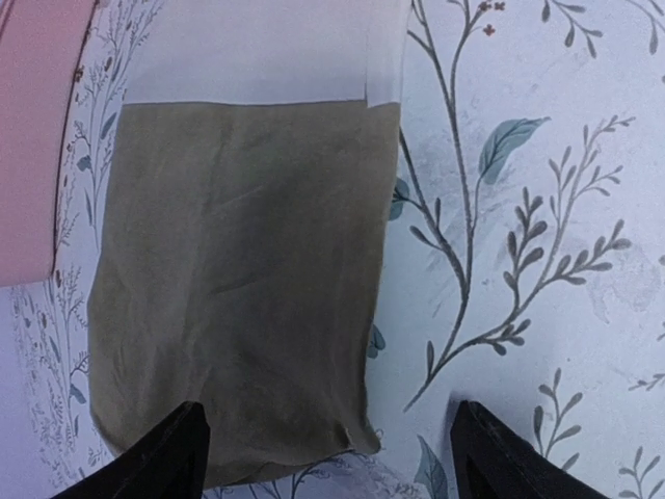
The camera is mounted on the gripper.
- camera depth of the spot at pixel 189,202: 14.4 cm
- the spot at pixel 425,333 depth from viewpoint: 10.1 cm
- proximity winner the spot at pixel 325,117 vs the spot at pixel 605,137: the spot at pixel 605,137
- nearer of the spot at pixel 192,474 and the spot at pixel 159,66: the spot at pixel 192,474
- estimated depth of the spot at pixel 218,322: 13.4 cm
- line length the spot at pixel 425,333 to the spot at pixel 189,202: 10.8 cm
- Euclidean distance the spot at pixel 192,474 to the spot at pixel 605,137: 14.9 cm
